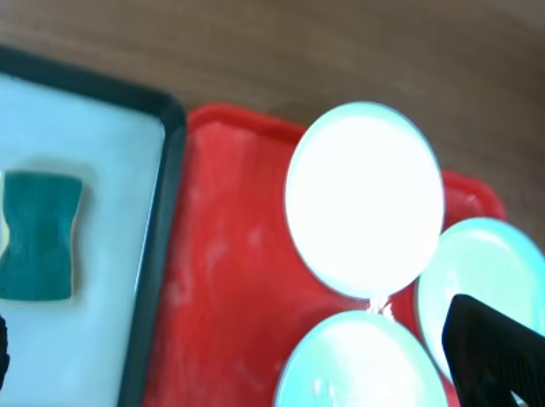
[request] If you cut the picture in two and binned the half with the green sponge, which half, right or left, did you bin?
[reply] Left
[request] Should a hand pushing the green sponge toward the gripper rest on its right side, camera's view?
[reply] No
